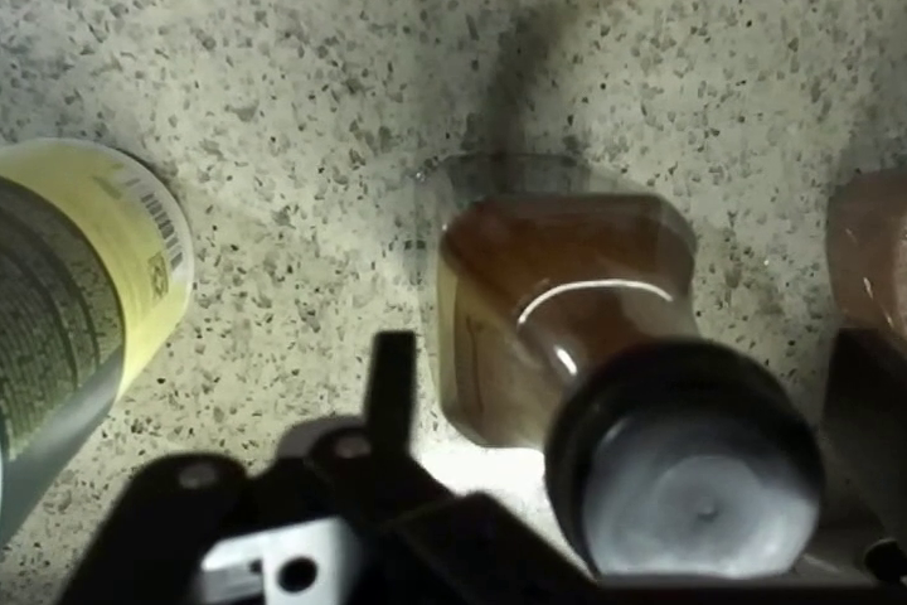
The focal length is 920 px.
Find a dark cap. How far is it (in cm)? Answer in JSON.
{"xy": [683, 453], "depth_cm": 13.5}
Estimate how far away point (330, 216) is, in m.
0.335
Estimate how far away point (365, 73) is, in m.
0.325
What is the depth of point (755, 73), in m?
0.339
